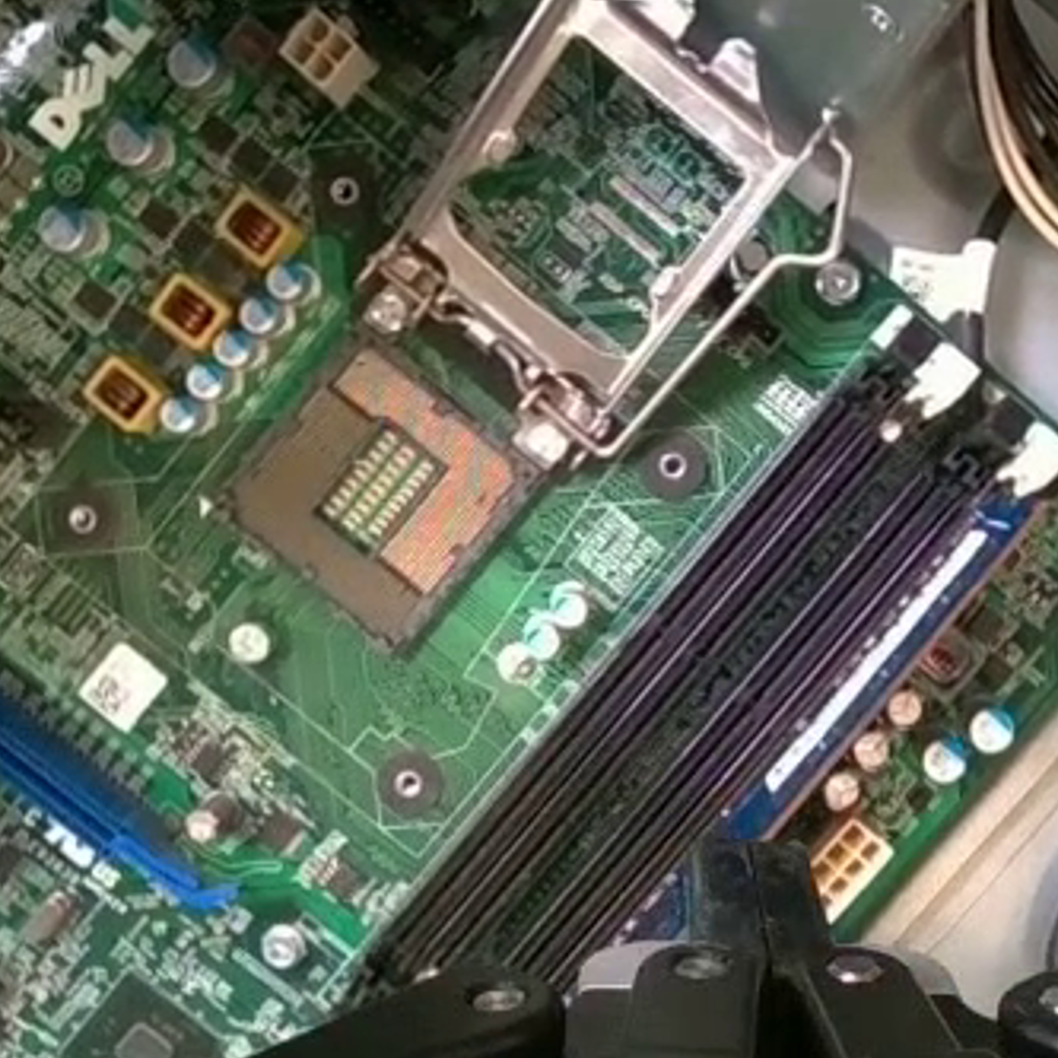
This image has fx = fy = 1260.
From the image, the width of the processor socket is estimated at 4 centimeters.
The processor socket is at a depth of 22 centimeters.
